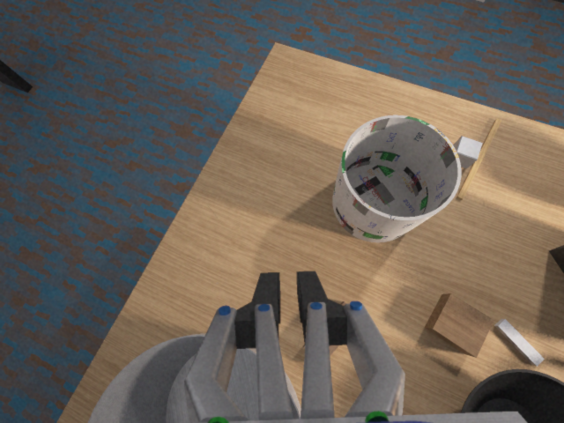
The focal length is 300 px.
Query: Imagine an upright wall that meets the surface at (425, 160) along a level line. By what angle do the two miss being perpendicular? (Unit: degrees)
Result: ~89 degrees
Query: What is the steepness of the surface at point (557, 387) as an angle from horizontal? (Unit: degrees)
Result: ~60 degrees
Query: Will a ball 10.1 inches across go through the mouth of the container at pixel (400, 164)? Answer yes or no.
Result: no
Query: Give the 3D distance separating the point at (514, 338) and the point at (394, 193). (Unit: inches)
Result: ~9.6 inches
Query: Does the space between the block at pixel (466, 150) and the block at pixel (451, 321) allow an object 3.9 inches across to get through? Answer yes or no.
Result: yes
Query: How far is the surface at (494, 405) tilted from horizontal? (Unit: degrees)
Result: ~0 degrees
